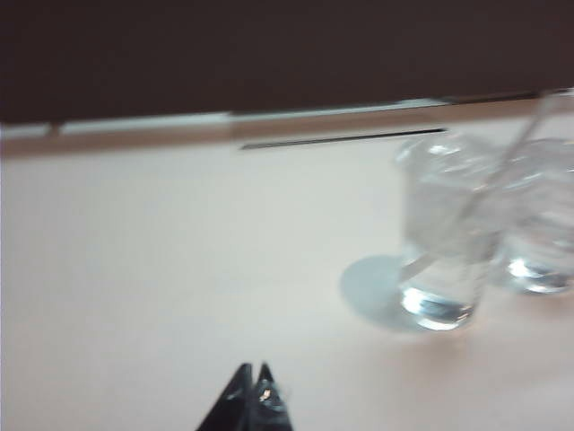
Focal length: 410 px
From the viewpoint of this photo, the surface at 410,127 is 767 mm away.
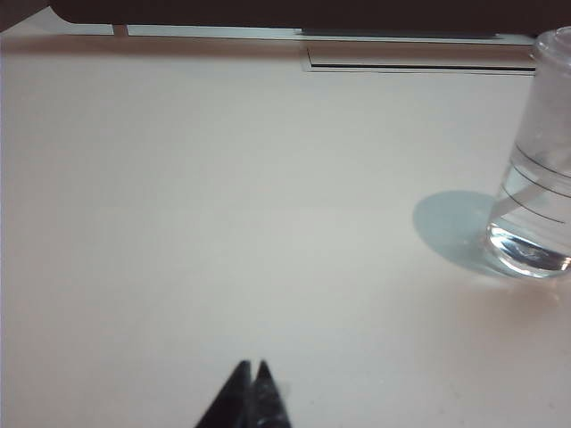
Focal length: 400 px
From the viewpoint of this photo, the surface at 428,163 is 417 mm away.
